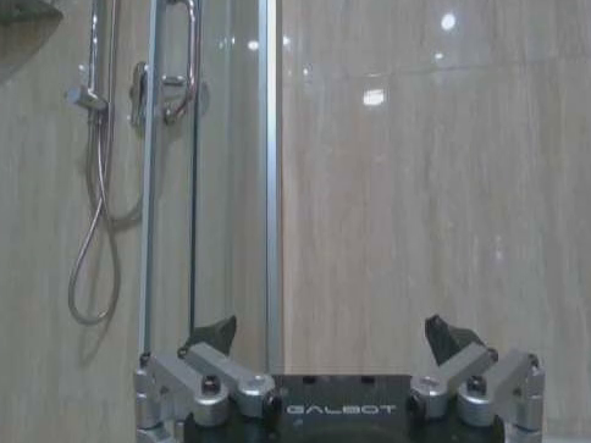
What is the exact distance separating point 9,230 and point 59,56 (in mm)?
378

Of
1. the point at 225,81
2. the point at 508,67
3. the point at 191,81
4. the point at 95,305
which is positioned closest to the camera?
the point at 191,81

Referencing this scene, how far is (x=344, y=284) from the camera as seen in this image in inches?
36.17

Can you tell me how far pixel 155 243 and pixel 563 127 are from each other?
2.826 ft

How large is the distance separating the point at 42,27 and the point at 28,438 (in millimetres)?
828

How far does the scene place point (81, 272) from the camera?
1.05 m

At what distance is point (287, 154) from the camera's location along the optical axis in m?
1.00

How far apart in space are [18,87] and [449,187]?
116.9 centimetres

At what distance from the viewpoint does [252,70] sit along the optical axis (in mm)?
954

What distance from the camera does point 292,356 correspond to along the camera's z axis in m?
0.92

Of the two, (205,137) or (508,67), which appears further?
(508,67)

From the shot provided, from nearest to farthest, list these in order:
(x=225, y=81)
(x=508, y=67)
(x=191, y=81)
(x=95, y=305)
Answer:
(x=191, y=81) < (x=225, y=81) < (x=508, y=67) < (x=95, y=305)

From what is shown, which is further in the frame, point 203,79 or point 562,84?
point 562,84

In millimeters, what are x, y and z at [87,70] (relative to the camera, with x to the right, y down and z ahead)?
(-558, -306, 1074)

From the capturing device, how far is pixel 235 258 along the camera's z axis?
2.692ft

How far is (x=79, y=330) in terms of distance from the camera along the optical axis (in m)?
1.04

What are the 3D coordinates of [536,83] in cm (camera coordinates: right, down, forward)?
(55.3, -23.8, 86.9)

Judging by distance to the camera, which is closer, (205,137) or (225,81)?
(205,137)

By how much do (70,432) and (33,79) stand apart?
715mm

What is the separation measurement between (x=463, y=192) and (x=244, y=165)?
49.8cm

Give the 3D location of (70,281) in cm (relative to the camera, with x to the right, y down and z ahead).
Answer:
(-57.4, 11.3, 103.7)

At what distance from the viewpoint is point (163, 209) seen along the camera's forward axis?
1.838ft

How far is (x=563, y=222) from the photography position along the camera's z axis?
2.691ft
